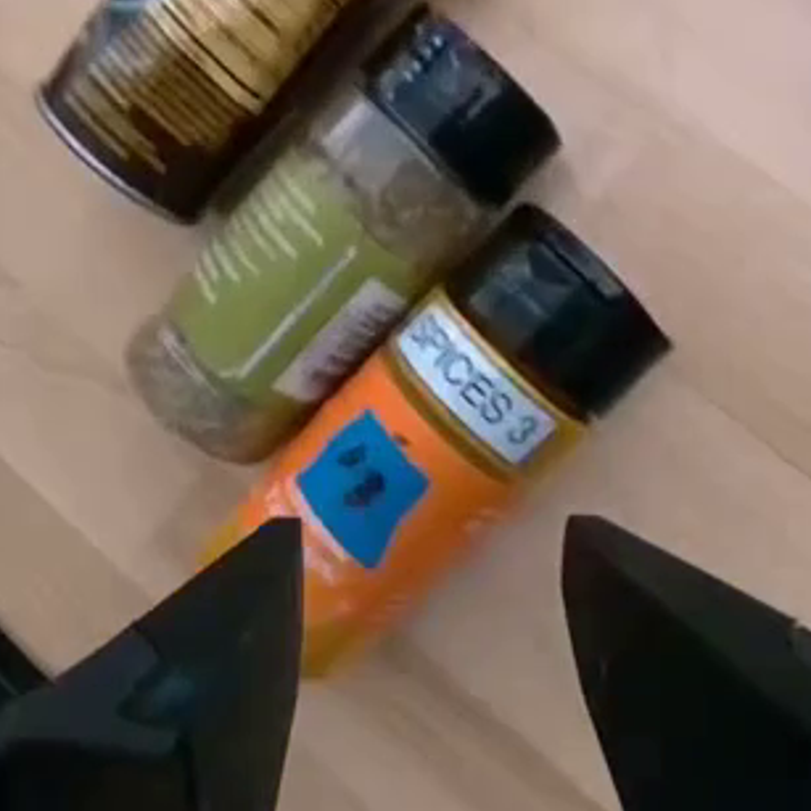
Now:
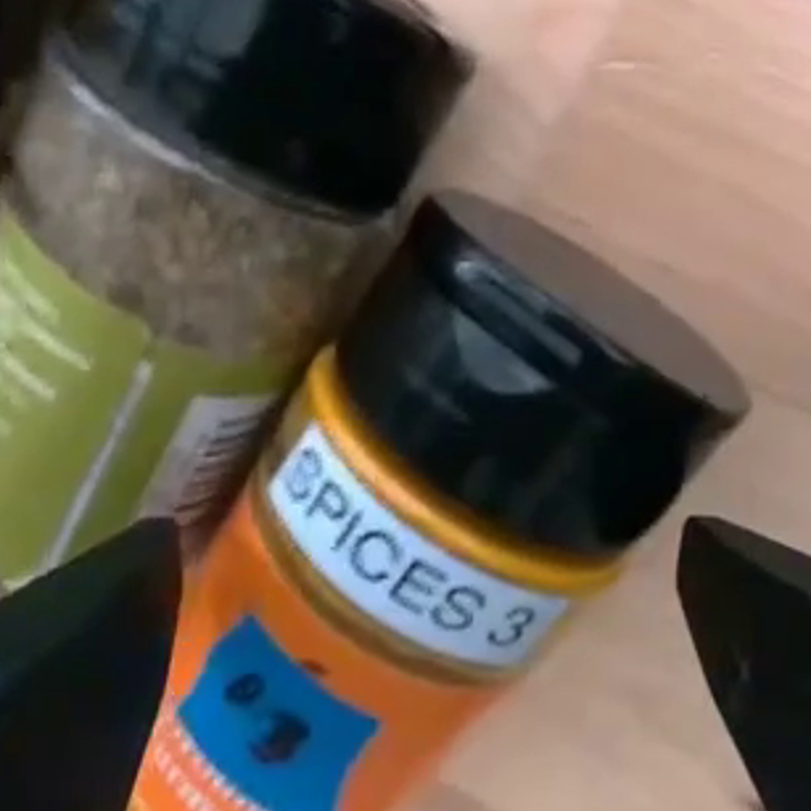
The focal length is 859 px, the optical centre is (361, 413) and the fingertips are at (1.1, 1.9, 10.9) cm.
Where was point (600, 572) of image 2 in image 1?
[577, 424]
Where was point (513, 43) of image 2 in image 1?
[577, 146]
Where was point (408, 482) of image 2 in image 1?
[486, 331]
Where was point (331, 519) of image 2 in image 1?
[436, 348]
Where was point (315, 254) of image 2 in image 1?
[456, 219]
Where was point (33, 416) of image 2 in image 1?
[277, 265]
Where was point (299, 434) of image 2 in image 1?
[423, 311]
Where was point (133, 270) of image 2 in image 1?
[364, 198]
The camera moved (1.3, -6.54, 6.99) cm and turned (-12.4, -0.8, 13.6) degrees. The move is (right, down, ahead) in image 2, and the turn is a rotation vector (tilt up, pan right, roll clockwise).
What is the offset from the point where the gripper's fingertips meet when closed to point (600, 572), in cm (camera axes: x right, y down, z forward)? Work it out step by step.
Match in image 1: (577, 424)
Lens distortion: small
With the camera's turn undone = (577, 424) rotated by (12.4, 0.8, -13.6) degrees = (570, 182)
Parallax in y = 182 − 572 = -390 px
Pixels from centre = 182 − 413 = -231 px
Depth = (focal length × move down − pixels from centre × move ahead) / parallax = (859 × (-6.54) − (-231) × 6.99) / (-390) = (-5617.86 − (-1614.69)) / (-390) = -4003.17 / (-390) = 10.3 cm
Right of the camera = (x − centre x) × depth / focal length = (600 − 361) × 10.3 / 859 = 2.9 cm
Down from the camera = (y − centre y) × depth / focal length = (572 − 413) × 10.3 / 859 = 1.9 cm
From the fingertips = (right, down, depth) − fingertips = (2.9, 1.9, 10.3) − (1.1, 1.9, 10.9) = (1.8, 0.0, -0.6) cm
Would the fingertips close on that exact spot? yes
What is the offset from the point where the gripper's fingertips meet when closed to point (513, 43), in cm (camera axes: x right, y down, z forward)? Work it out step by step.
Match in image 1: (577, 146)
Lens distortion: small
With the camera's turn undone = (577, 146) rotated by (12.4, 0.8, -13.6) degrees = (513, -128)
Parallax in y = -128 − 43 = -171 px
Pixels from centre = -128 − 413 = -541 px
Depth = (focal length × move down − pixels from centre × move ahead) / parallax = (859 × (-6.54) − (-541) × 6.99) / (-171) = (-5617.86 − (-3781.59)) / (-171) = -1836.27 / (-171) = 10.7 cm
Right of the camera = (x − centre x) × depth / focal length = (513 − 361) × 10.7 / 859 = 1.9 cm
Down from the camera = (y − centre y) × depth / focal length = (43 − 413) × 10.7 / 859 = -4.6 cm
From the fingertips = (right, down, depth) − fingertips = (1.9, -4.6, 10.7) − (1.1, 1.9, 10.9) = (0.8, -6.5, -0.2) cm
Would the fingertips close on that exact spot? no
